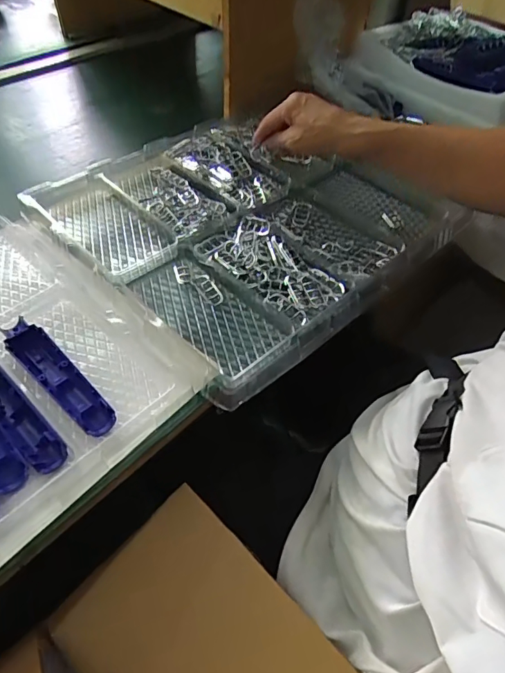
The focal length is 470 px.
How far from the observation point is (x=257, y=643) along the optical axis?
0.446 metres

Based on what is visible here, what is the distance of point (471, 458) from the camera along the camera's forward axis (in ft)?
1.086

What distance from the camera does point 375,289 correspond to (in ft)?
1.821

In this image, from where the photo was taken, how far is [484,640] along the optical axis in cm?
27.5

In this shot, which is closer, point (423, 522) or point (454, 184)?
point (423, 522)

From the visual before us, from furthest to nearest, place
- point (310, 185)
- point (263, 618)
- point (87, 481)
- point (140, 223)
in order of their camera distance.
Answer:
point (310, 185)
point (140, 223)
point (263, 618)
point (87, 481)

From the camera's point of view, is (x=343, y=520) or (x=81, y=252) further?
(x=81, y=252)

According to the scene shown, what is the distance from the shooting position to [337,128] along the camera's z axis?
56.1cm

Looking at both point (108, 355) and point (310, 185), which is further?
point (310, 185)

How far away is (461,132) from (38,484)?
57.4 cm

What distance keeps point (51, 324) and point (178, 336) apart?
14.4cm

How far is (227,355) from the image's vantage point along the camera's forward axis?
50.6 cm

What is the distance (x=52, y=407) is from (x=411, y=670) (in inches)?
14.84

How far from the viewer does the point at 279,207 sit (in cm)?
65.0

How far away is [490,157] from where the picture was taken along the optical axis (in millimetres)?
536

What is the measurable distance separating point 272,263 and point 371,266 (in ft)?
0.413

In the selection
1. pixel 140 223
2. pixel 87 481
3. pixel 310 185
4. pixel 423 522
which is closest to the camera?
pixel 423 522

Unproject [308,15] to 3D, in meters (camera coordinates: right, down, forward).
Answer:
(0.088, -0.498, 0.726)

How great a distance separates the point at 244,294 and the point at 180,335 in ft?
0.305

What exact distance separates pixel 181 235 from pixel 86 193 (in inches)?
6.78

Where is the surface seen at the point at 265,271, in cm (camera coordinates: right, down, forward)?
(1.6, -7.8, 56.8)

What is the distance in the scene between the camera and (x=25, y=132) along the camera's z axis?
0.824 meters

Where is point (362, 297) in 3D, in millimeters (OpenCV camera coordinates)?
(126, -45, 540)
